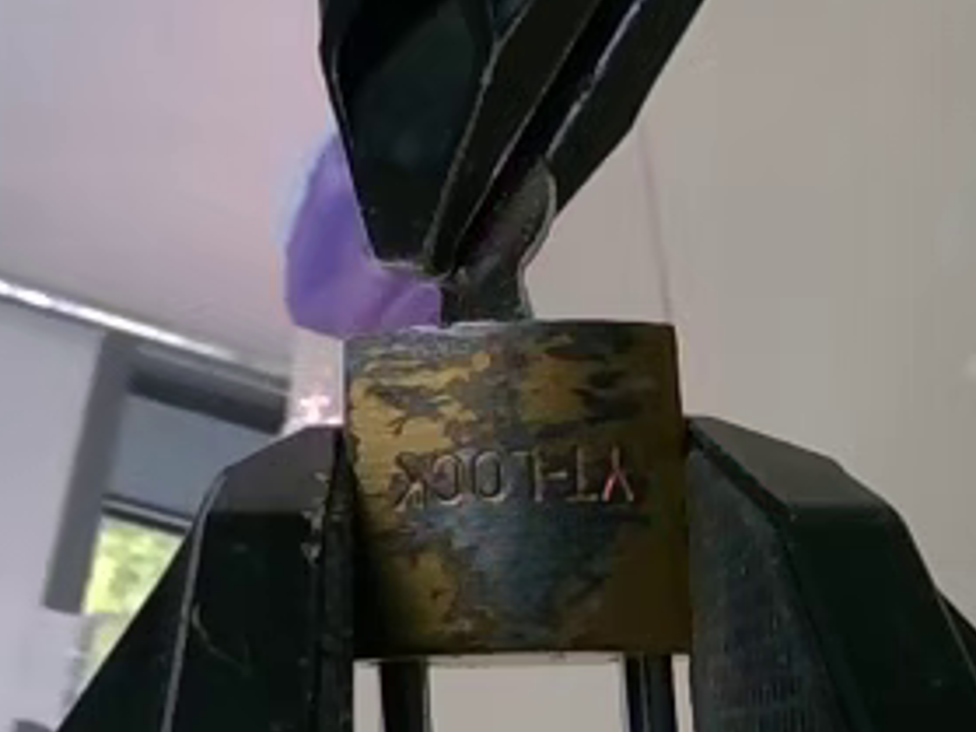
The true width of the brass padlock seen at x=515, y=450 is 2 centimeters.
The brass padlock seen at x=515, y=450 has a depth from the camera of 10 centimeters.
